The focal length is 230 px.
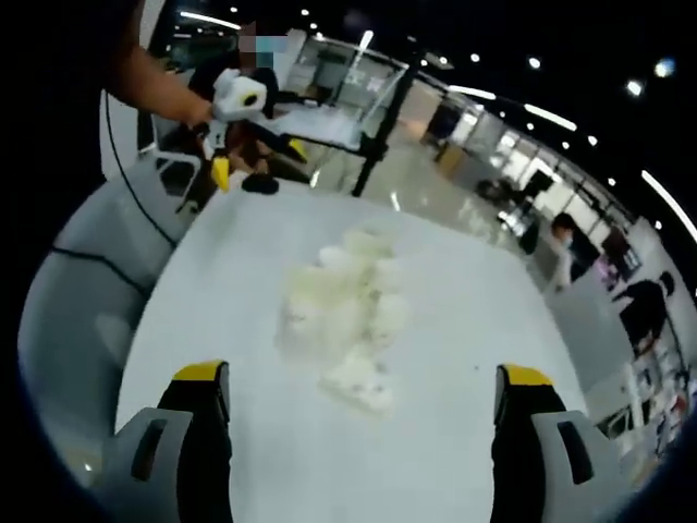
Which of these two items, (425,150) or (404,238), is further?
(425,150)

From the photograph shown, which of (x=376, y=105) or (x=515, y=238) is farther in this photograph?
(x=515, y=238)

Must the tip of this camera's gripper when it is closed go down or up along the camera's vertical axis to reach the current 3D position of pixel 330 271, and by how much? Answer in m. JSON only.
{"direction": "up", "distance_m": 0.045}

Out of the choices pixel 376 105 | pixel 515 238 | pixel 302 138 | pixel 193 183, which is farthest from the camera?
pixel 515 238

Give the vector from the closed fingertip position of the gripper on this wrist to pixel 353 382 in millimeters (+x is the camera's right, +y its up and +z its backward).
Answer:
(-20, -85, -121)

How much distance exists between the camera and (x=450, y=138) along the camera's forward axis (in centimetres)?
454.3

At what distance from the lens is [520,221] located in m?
3.987

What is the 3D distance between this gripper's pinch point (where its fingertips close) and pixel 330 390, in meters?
0.191

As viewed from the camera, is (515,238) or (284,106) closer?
(284,106)

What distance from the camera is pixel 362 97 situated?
4.527 m

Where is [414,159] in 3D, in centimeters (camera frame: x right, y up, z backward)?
(116.1, 225.4, -450.2)

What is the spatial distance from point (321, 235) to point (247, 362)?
304 millimetres

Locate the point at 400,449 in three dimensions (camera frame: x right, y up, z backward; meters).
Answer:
(0.055, -0.254, -0.238)

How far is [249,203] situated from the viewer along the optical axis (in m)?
0.470

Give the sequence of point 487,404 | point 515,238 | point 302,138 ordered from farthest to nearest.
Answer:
point 515,238 > point 302,138 > point 487,404

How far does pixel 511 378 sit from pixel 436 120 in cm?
588.8

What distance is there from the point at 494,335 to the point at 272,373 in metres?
0.491

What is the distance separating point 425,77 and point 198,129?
6.053 meters

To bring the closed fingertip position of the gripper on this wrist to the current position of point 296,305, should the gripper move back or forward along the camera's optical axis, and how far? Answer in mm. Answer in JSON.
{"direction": "forward", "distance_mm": 148}

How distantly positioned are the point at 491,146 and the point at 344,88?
12.256ft

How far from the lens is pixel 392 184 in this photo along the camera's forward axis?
3.172m

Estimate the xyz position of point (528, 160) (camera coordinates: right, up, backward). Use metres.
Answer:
(3.639, 2.246, -3.622)

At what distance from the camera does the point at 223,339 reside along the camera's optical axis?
0.260 metres

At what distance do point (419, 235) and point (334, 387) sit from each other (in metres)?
0.490

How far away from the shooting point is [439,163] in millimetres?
4632

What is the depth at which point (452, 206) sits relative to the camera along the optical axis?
3542 millimetres

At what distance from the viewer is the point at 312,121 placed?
627mm
